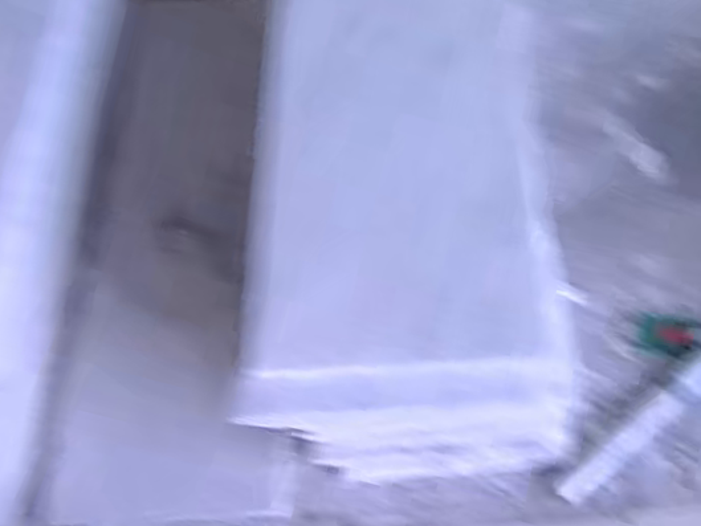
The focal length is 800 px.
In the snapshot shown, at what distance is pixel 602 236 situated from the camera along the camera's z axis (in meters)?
0.591

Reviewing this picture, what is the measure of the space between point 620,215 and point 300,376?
1.039ft

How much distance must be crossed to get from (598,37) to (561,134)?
11.6cm

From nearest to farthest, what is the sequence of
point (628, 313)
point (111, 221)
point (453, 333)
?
point (453, 333), point (628, 313), point (111, 221)

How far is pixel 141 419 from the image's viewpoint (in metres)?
0.613

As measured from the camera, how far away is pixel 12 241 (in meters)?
0.555

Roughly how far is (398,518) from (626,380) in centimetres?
17.7

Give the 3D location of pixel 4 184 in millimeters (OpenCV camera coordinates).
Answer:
(-223, -52, 550)

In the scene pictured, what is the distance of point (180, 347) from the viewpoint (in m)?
0.637

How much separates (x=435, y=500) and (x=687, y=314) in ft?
0.720

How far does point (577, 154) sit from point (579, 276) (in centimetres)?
10.4

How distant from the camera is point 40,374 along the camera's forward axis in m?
0.584

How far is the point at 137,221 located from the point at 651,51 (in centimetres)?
45.9

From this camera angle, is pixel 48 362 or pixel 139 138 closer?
pixel 48 362

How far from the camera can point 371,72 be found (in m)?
0.469

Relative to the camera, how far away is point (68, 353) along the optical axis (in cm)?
60.5

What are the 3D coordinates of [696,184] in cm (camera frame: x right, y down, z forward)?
(27.1, -6.1, 60.1)

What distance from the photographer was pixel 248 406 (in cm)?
40.3

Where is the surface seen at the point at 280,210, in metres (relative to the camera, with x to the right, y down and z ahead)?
(-0.037, -0.029, 0.435)

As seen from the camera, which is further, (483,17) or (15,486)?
(15,486)

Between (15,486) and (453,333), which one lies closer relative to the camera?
(453,333)

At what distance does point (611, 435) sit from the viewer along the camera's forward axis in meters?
0.526

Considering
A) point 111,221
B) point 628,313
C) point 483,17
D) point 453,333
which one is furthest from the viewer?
point 111,221
